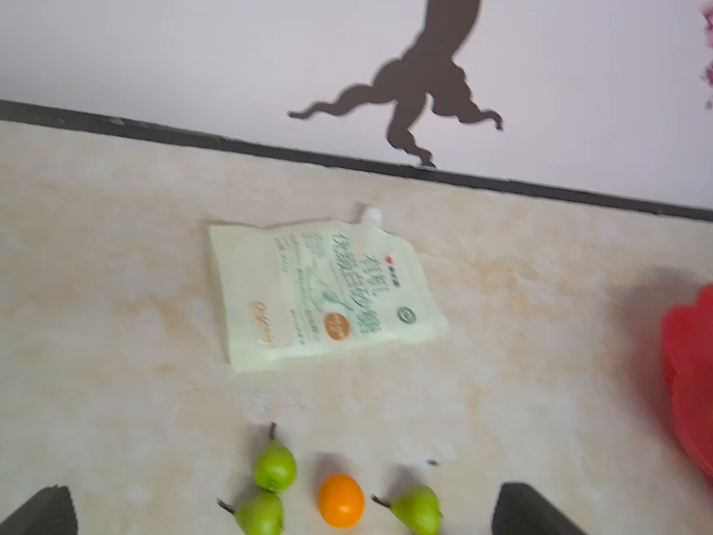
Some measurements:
Q1. Distance of the spot at pixel (646, 202) from the lens (centimeters)?
A1. ~67.9 cm

Q2. depth check: the spot at pixel (495, 360) vs the spot at pixel (657, 43), which is farther
A2. The spot at pixel (657, 43)

Q3. i need the depth for the spot at pixel (91, 487)
I need it in centimeters.
A3. ~28.2 cm

Q4. The spot at pixel (646, 202) is how far from the spot at pixel (91, 487) (centimeters)?
A4. ~72.9 cm

Q5. Please determine whether the spot at pixel (446, 312) is closer to the camera than the spot at pixel (88, 390). Yes or no?
A5. No

Q6. Range to the spot at pixel (709, 530) (centimeters)?
A6. ~42.7 cm

